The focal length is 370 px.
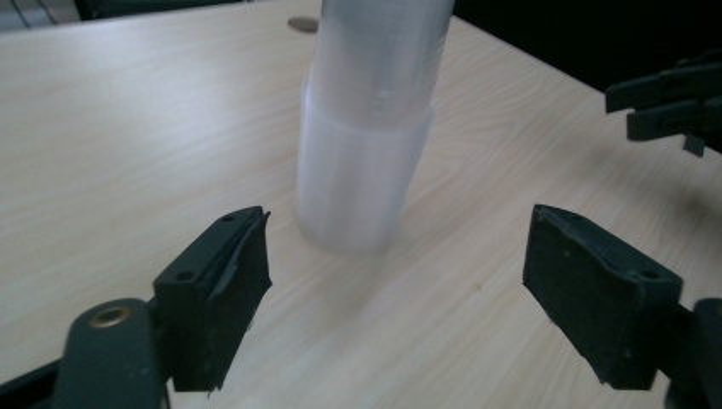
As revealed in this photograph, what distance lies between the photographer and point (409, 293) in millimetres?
230

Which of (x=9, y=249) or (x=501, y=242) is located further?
(x=501, y=242)

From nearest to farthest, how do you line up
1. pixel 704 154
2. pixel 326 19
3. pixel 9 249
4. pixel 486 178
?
pixel 326 19, pixel 9 249, pixel 486 178, pixel 704 154

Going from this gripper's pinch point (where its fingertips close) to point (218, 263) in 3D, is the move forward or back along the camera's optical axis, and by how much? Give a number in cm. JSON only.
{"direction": "back", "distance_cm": 4.1}

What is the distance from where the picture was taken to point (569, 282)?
0.263 ft

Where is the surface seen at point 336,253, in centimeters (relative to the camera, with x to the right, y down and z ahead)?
(-1.6, 3.1, 24.0)

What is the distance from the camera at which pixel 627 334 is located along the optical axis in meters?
0.07

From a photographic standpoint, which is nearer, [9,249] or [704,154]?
[9,249]

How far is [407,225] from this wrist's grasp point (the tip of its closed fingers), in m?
0.16

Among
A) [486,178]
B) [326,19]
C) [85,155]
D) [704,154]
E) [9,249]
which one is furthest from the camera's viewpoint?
[704,154]

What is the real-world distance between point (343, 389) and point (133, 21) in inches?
17.05

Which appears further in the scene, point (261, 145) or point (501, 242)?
point (261, 145)

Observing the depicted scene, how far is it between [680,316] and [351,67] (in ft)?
0.45

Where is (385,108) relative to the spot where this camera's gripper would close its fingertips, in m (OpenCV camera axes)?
(0.001, -0.051, 0.054)

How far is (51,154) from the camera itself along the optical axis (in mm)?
255

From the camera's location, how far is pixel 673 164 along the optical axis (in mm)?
398

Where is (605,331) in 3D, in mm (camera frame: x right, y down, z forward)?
(47, 24, 70)

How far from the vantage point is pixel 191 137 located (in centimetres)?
29.1

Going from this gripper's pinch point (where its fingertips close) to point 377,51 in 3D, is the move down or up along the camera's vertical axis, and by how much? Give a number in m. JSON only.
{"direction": "up", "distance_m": 0.070}

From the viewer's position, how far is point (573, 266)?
7.9cm

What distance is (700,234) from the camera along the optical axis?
324mm

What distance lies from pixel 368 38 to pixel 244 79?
0.812ft

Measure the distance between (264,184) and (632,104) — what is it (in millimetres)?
315

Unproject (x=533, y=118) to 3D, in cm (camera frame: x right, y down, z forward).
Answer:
(19.3, -9.6, 41.1)

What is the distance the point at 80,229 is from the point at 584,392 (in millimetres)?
309

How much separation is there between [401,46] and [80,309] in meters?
0.20

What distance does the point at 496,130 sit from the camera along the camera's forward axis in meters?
0.38
